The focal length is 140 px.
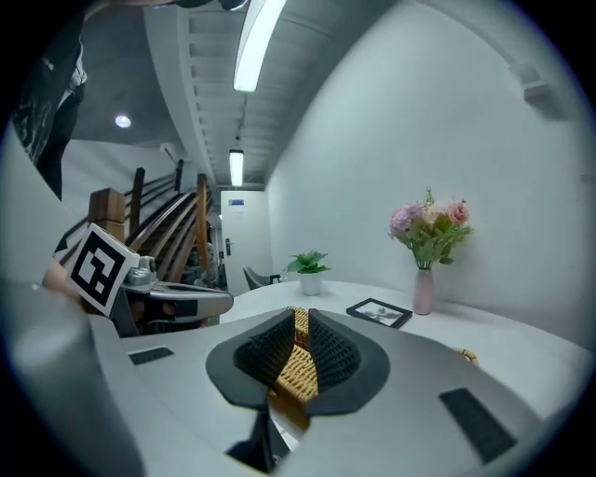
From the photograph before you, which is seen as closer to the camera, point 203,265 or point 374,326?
point 374,326

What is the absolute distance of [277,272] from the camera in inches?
95.12

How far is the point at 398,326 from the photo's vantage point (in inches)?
10.62

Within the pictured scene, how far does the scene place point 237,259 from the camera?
2.54 metres

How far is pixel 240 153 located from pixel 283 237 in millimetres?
1379

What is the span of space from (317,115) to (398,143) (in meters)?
0.83

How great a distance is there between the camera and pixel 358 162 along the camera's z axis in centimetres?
62.5

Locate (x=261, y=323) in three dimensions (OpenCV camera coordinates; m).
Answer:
(-0.024, 0.048, 0.074)

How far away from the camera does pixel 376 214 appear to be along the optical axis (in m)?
0.57

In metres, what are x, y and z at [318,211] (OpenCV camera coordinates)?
(0.125, -0.222, 1.019)

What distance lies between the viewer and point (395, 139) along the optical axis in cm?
42.5

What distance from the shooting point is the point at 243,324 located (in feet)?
0.23

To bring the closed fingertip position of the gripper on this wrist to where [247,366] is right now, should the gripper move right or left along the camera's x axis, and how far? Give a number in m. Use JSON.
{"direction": "left", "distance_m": 0.018}

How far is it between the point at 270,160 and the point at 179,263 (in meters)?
2.25

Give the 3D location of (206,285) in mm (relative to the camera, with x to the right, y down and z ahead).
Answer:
(-1504, 697, 1925)

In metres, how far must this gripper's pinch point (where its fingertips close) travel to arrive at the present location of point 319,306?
0.39

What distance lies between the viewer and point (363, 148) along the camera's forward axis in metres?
0.58

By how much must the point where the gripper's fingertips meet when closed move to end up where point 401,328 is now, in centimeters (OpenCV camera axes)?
(24.9, 15.8, 16.2)

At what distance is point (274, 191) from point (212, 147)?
1.33 metres

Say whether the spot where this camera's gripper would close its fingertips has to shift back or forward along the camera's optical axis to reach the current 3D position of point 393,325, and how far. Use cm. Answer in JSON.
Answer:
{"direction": "forward", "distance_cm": 16.8}

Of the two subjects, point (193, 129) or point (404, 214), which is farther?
point (193, 129)

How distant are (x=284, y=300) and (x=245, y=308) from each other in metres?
0.15

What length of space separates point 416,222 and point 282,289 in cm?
60.7

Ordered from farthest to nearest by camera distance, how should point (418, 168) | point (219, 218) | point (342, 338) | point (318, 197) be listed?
point (219, 218) > point (318, 197) > point (418, 168) > point (342, 338)

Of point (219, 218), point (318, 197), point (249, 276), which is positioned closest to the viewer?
point (318, 197)

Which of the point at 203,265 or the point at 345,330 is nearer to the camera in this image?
the point at 345,330

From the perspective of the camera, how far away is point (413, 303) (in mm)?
326
